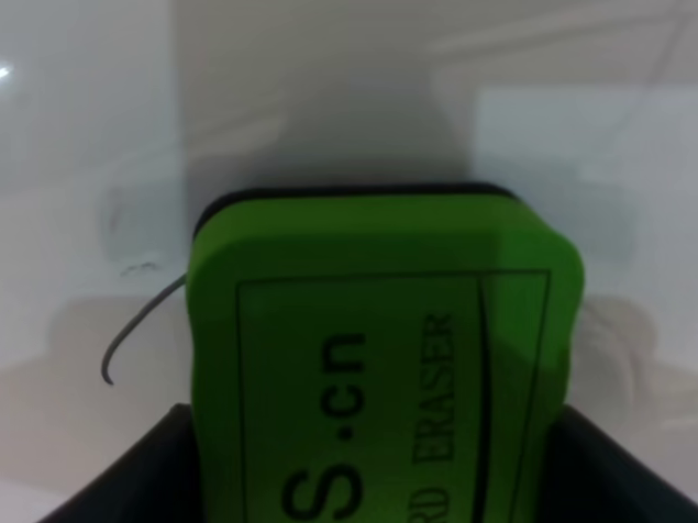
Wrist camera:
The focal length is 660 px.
The distance between the lens and the spot at (522, 54) is 105 mm.
In this image, the depth of the spot at (179, 313) is roughly 126 mm.
The spot at (75, 43) sits 104 mm from the camera.
The estimated depth of the spot at (19, 70) from the camera is 106 mm.
Measured from the camera, the closer of the spot at (250, 440) and the spot at (368, 147) is the spot at (250, 440).
The distance from the camera to the spot at (39, 81) comes out to 107 mm.
Taking depth into account, the spot at (39, 81) and the spot at (522, 54) are 76 mm apart.
